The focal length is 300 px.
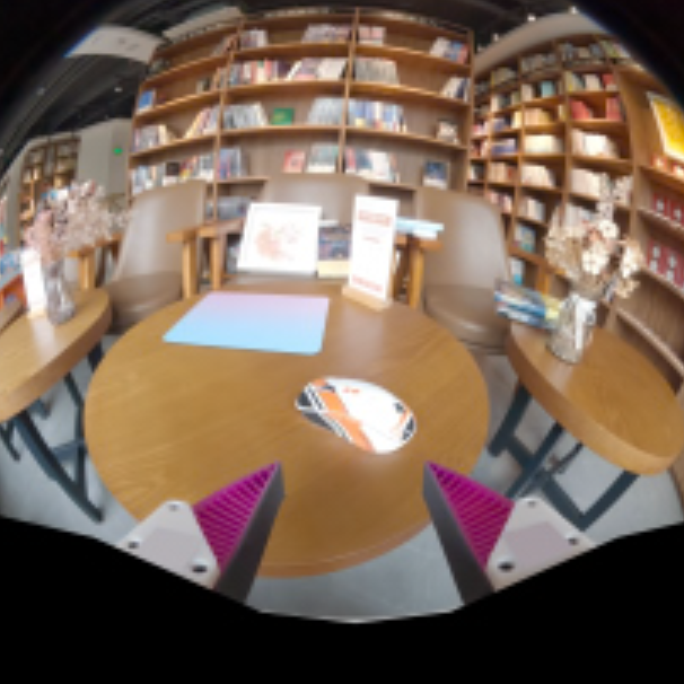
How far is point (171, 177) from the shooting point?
1712 mm

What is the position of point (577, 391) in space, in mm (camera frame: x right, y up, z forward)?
(396, -79, 377)

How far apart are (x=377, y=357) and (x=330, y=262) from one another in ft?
2.307

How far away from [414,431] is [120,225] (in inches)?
102.27

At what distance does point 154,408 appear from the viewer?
0.291 metres

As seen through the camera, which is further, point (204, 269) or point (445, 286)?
point (204, 269)

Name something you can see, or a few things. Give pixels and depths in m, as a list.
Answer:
- round wooden counter [181,435]: 0.264 m
- mouse [357,411]: 0.277 m
- pale blue mat [248,323]: 0.479 m

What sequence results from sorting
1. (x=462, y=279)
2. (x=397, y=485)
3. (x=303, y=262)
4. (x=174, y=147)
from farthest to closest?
(x=174, y=147)
(x=462, y=279)
(x=303, y=262)
(x=397, y=485)

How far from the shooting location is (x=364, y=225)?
1.789 ft

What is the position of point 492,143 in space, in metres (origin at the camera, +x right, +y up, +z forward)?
(1.819, 2.498, 2.683)

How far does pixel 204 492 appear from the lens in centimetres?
21.3

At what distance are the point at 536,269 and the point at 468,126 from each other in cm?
166.1

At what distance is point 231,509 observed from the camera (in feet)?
0.333

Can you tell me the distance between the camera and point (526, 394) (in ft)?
2.367

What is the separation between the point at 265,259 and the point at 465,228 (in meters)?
0.819

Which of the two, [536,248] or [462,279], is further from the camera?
[536,248]

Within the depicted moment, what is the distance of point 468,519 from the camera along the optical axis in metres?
0.089

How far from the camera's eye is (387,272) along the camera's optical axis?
0.541 m
